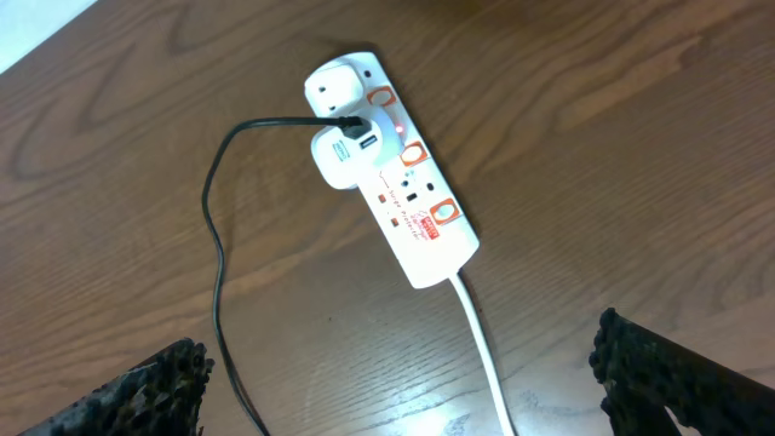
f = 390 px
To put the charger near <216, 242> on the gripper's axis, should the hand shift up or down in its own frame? Go down.
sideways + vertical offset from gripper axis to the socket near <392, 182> Move 6 mm right and 38 mm down.
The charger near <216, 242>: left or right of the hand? The charger near <216, 242>? left.
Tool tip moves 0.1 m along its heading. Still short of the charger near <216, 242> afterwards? Yes
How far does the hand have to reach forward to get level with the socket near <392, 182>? 235 mm forward.
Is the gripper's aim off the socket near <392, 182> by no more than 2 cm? No
